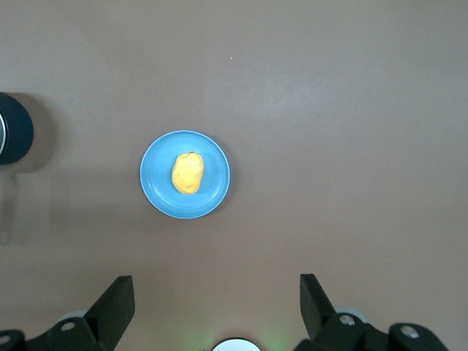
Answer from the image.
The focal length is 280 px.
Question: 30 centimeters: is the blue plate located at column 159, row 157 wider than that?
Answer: No

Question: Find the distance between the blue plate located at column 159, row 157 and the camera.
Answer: The depth of the blue plate located at column 159, row 157 is 62.9 centimeters.

